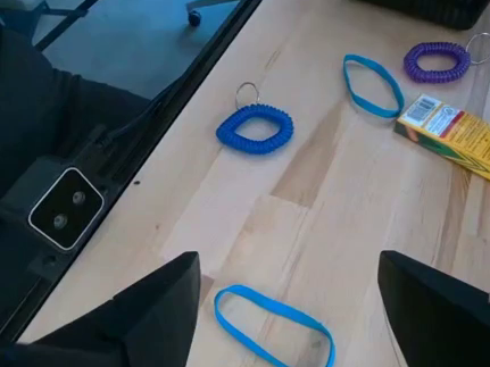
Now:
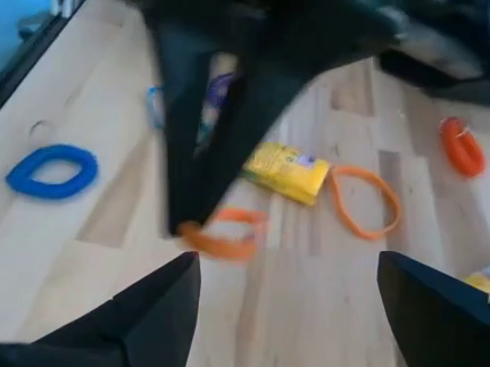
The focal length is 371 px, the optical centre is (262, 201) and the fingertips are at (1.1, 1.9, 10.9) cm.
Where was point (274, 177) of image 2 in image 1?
[478, 158]
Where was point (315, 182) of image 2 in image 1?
out of view
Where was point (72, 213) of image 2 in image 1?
[268, 169]
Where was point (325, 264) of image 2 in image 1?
out of view
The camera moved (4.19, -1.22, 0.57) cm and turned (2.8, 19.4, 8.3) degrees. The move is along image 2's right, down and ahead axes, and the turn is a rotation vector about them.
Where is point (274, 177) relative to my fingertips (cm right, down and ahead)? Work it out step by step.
Same point in image 1: (478, 158)
Lens distortion: small
Corrected for the turn = (478, 158) rotated by (-2.8, -19.4, -8.3) degrees = (327, 162)
Shift in x = 327 - 274 = 53 px
Pixels from centre = 327 - 262 = 65 px
Depth = (focal length * move right - pixels from centre * move ahead) / shift = (371 * 4.19 - 65 * 0.57) / 53 = (1554.49 - 37.05) / 53 = 1517.44 / 53 = 28.6 cm
Right of the camera = (x - centre x) * depth / focal length = (274 - 262) * 28.6 / 371 = 0.9 cm
Down from the camera = (y - centre y) * depth / focal length = (177 - 201) * 28.6 / 371 = -1.9 cm
Offset = (right, down, depth) - fingertips = (0.9, -1.9, 28.6) - (1.1, 1.9, 10.9) = (-0.2, -3.8, 17.7) cm
Between the fingers? no
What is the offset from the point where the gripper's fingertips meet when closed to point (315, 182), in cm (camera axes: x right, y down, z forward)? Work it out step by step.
Same point in image 1: out of view, so can't triangulate
Depth ~ 27.6 cm
Right of the camera = (x - centre x) * depth / focal length = (315 - 262) * 27.6 / 371 = 3.9 cm
Down from the camera = (y - centre y) * depth / focal length = (182 - 201) * 27.6 / 371 = -1.4 cm
Offset = (right, down, depth) - fingertips = (3.9, -1.4, 27.6) - (1.1, 1.9, 10.9) = (2.8, -3.3, 16.7) cm
Between the fingers? no
